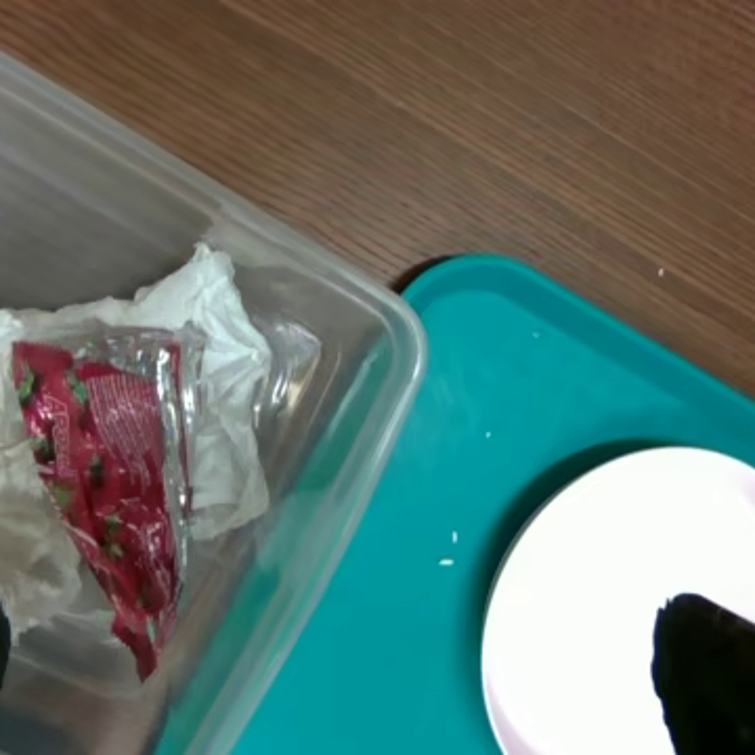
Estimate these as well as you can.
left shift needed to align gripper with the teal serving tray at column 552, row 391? no
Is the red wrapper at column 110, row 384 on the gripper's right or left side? left
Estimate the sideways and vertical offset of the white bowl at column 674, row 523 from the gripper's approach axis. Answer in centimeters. 17 centimeters to the right / 14 centimeters down
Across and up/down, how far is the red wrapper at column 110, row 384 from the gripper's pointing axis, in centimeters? 8 centimeters to the left / 3 centimeters down
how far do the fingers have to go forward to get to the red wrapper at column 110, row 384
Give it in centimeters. 14 centimeters
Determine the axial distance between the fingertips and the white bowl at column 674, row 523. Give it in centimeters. 20 centimeters
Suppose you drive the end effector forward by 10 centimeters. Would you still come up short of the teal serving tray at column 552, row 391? yes
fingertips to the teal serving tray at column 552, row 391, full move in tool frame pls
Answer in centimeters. 11 centimeters to the right / 8 centimeters down / 22 centimeters forward
